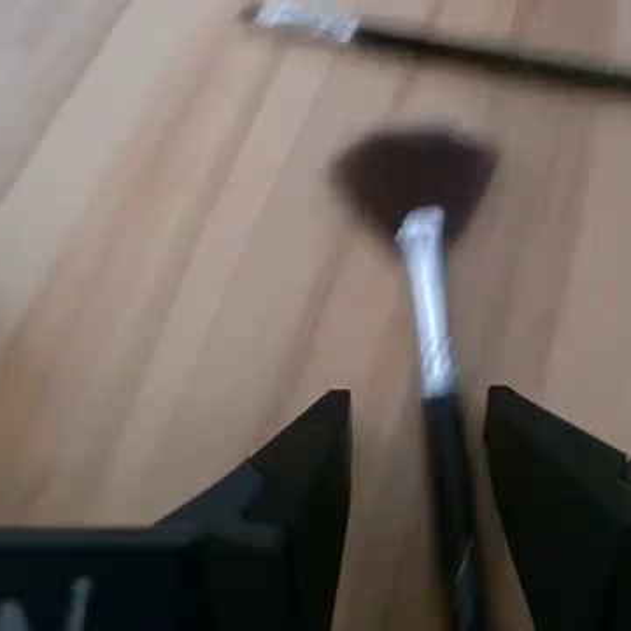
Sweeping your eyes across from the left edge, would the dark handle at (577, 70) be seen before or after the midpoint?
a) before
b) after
b
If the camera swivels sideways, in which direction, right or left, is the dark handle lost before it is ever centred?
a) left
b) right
a
